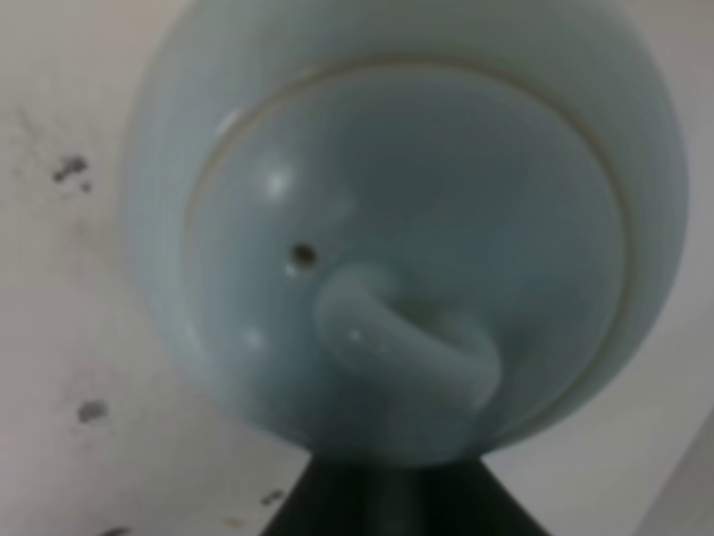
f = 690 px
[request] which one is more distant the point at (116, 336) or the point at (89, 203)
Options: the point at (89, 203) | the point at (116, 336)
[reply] the point at (116, 336)
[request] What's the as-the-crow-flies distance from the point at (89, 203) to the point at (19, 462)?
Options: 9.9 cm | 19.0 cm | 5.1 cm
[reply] 9.9 cm
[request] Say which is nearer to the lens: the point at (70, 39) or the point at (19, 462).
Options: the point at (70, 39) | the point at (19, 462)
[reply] the point at (70, 39)
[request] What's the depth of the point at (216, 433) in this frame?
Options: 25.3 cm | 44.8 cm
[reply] 25.3 cm
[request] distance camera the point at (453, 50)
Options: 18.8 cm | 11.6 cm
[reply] 18.8 cm
